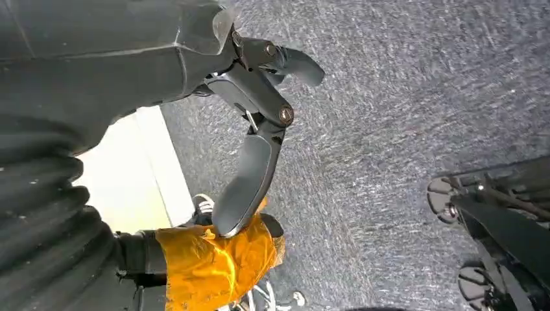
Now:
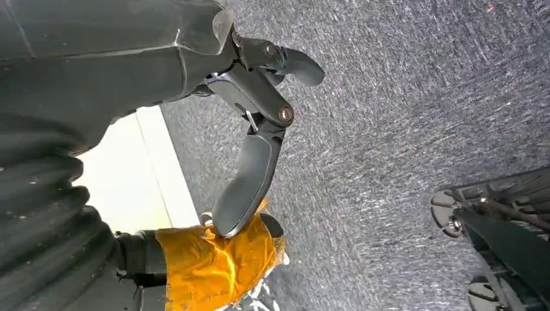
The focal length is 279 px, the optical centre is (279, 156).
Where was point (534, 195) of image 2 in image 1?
[531, 183]
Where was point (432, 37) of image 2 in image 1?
[439, 19]
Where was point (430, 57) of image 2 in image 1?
[435, 41]
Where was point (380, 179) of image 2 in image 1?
[377, 165]
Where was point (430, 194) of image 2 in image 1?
[427, 181]
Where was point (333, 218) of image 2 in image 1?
[328, 202]
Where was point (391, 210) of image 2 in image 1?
[387, 196]
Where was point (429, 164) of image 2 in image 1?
[428, 151]
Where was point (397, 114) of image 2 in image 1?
[398, 99]
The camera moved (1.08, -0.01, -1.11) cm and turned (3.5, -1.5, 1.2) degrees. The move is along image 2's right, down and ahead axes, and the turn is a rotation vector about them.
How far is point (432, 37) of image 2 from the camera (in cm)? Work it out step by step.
Match in image 1: (439, 19)
Lens distortion: small
Corrected for the turn = (439, 19) rotated by (-3.5, 1.5, -1.2) degrees = (441, 34)
Disparity in x = 441 − 432 = 9 px, too small to triangulate
Depth by eye ≈ 51.9 cm
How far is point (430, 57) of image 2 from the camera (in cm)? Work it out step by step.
Match in image 1: (435, 41)
Lens distortion: small
Corrected for the turn = (435, 41) rotated by (-3.5, 1.5, -1.2) degrees = (439, 56)
Disparity in x = 439 − 430 = 9 px, too small to triangulate
Depth by eye ≈ 52.9 cm
